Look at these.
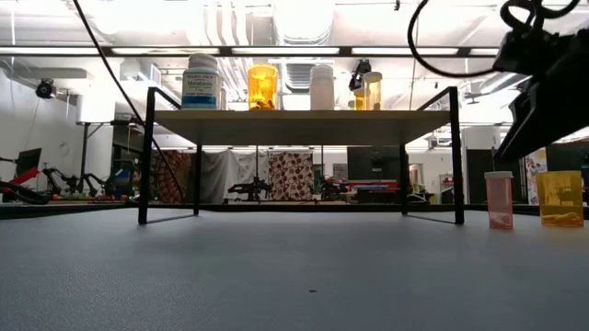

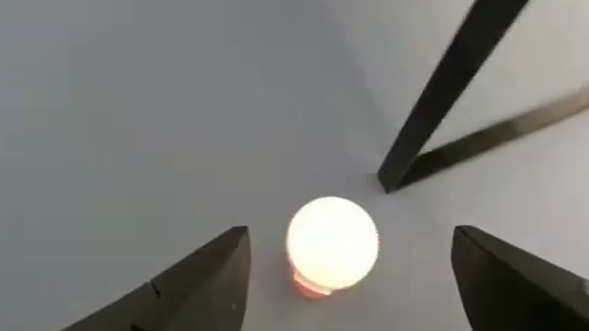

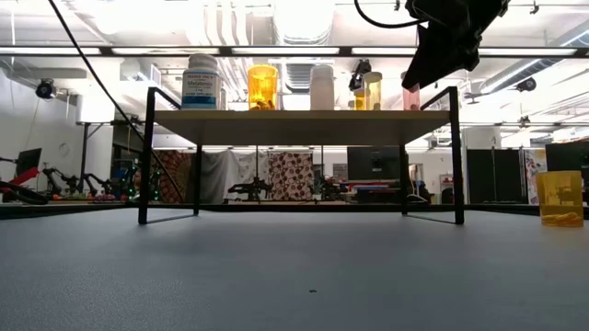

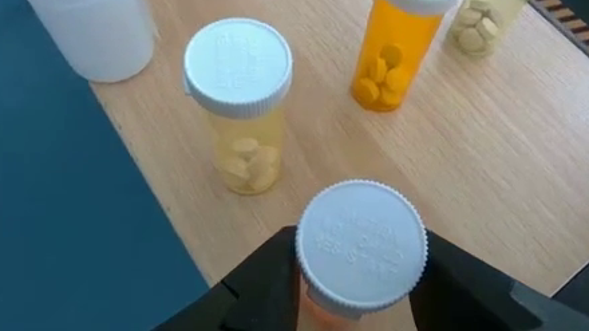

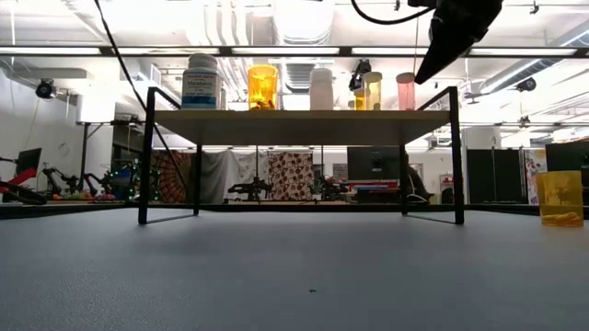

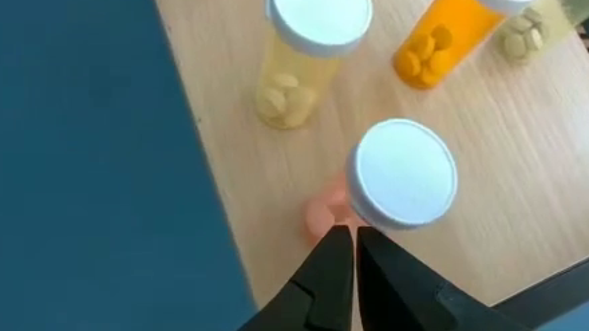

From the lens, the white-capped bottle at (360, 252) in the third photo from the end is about 0.082 m away.
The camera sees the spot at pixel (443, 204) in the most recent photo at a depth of 0.097 m.
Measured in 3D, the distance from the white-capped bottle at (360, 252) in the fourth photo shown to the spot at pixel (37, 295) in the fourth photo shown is 0.265 m.
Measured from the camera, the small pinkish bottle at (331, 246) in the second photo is 0.115 m away.
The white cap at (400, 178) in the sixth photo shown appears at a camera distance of 0.097 m.
